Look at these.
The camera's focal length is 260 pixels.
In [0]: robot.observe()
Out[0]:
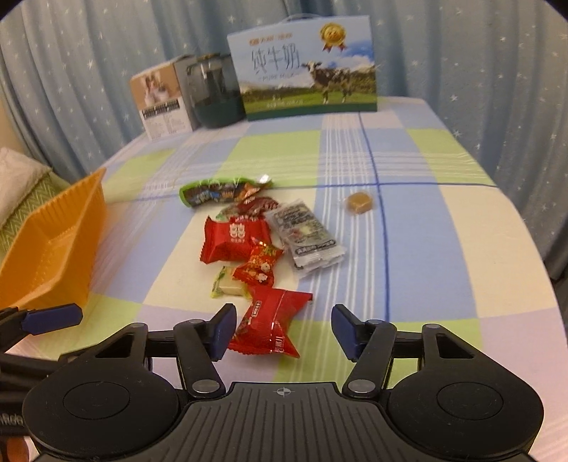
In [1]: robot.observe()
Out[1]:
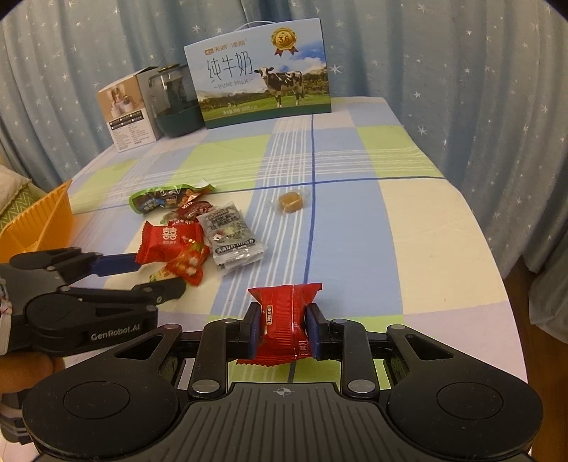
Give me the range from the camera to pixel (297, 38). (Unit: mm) approximately 383 millimeters
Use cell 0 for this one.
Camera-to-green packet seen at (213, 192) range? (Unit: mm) approximately 307 millimeters
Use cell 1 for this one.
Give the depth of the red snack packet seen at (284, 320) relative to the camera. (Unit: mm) approximately 133 millimeters
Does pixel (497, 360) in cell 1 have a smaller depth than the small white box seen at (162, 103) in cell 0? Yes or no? yes
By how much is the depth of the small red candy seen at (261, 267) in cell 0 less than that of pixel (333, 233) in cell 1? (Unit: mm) 33 millimeters
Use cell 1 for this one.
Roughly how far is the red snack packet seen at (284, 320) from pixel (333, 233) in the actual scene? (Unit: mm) approximately 133 millimeters
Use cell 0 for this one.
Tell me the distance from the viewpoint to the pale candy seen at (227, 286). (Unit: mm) approximately 218 millimeters
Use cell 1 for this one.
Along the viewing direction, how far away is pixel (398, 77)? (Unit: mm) approximately 559 millimeters
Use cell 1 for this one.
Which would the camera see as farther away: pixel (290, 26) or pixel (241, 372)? pixel (290, 26)
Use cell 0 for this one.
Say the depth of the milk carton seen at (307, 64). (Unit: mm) approximately 420 millimeters
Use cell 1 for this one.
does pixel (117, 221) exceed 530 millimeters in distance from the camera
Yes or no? no
